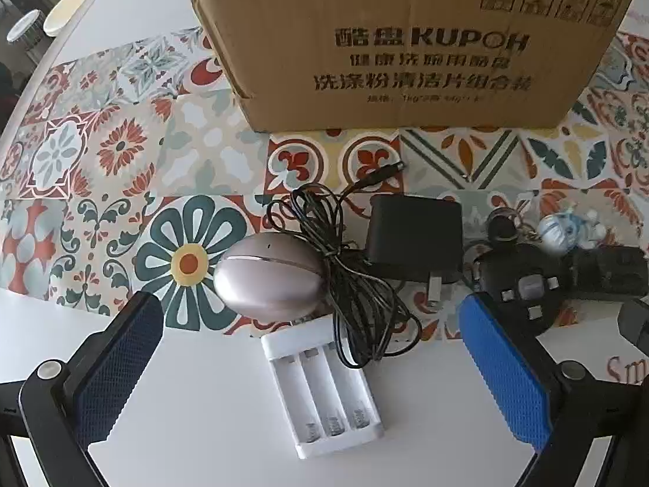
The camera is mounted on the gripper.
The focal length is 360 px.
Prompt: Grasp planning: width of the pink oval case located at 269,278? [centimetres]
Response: 6.0 centimetres

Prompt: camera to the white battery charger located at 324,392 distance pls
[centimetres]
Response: 17.2 centimetres

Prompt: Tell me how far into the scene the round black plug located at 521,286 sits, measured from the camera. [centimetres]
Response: 16.0 centimetres

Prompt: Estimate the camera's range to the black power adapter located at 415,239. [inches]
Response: 7.1 inches

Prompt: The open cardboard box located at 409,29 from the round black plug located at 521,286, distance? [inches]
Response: 5.7 inches

